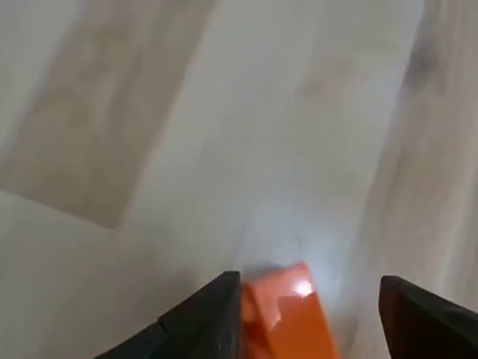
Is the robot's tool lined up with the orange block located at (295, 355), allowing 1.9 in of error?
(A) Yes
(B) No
A

